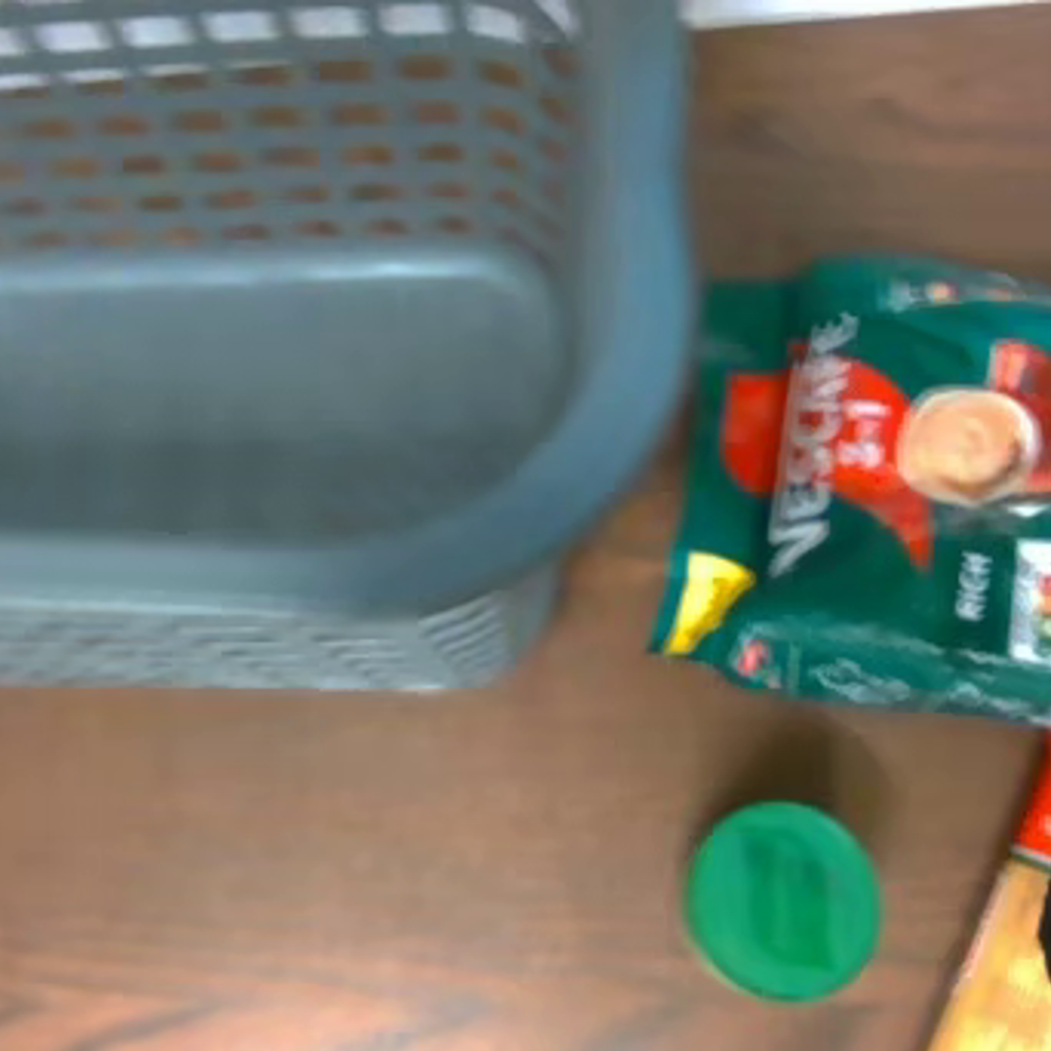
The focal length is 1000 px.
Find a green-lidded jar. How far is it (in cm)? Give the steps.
Position in the image: (779, 880)
Endpoints: (783, 803), (783, 1000)
Size in the image = 1000 - 803 = 197 px
Actual size: about 6.4 cm
Distance from the camera = focal length * actual size / size in the image = 1000 * 6.4 / 197 = 32.5 cm
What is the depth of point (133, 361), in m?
0.512
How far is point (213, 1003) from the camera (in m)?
0.427
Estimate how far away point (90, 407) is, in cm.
50.8
